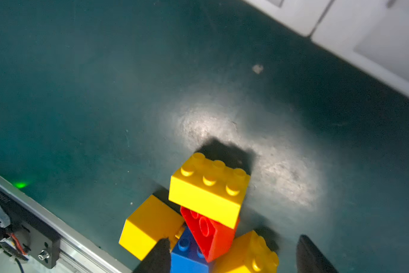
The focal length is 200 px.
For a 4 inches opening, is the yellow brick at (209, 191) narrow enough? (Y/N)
Y

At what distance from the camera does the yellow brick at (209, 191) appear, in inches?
around 4.9 inches

